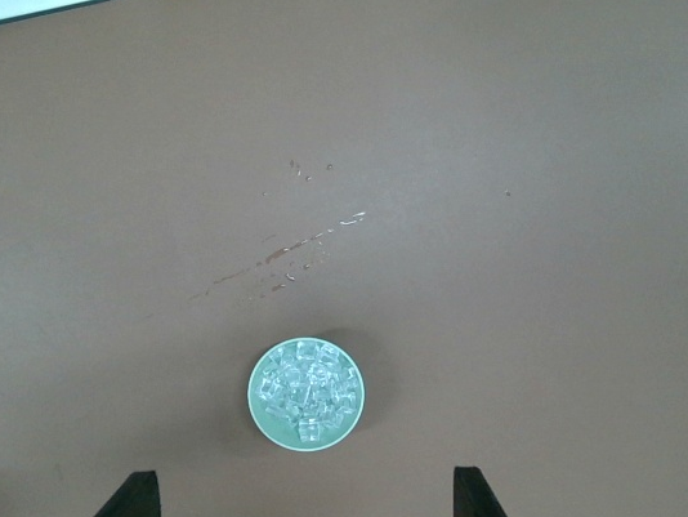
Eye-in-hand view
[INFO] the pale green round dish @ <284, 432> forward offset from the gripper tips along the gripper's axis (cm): 41.1
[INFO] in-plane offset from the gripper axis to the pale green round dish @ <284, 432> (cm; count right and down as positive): -5.2, 15.0
